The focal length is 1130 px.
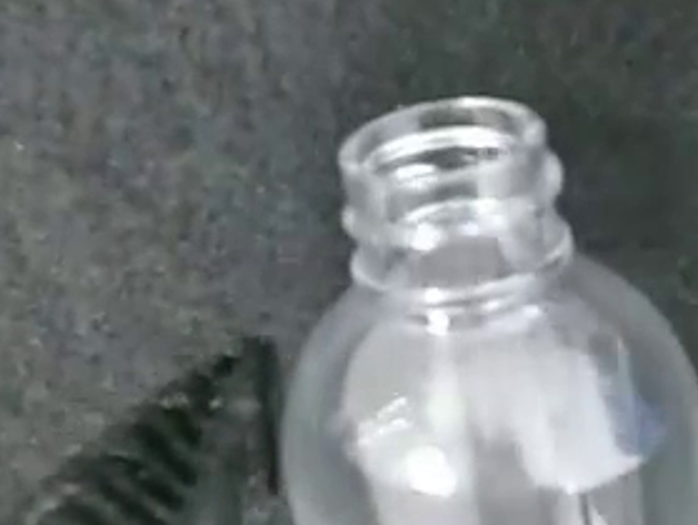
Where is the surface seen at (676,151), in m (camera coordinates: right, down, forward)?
(0.033, -0.011, 0.112)

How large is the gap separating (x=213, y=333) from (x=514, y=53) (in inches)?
1.84

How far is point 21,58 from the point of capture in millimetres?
114

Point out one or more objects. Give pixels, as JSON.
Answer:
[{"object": "open bottle", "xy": [499, 488]}]

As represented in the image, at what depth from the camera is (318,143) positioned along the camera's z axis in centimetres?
11.6

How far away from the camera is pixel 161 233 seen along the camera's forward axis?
0.122m

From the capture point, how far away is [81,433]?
0.450 ft

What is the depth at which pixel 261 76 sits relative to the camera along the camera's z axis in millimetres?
112

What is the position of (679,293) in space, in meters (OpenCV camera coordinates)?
(0.035, 0.003, 0.119)

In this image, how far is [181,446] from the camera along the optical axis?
0.112 meters

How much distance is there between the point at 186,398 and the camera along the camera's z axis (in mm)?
118

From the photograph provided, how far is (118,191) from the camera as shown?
120mm
